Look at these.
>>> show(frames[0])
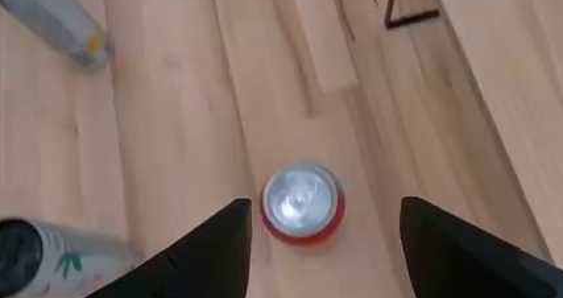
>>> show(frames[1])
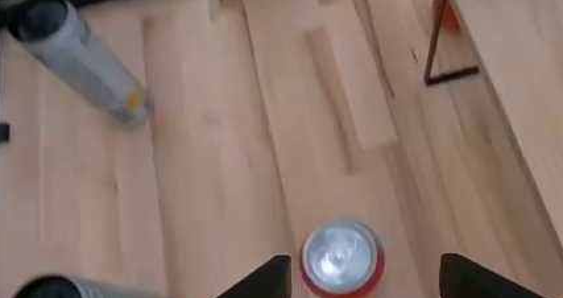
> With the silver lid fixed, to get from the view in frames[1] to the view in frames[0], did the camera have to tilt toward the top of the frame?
No
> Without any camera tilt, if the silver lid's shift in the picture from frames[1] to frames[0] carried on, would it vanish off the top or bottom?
Top
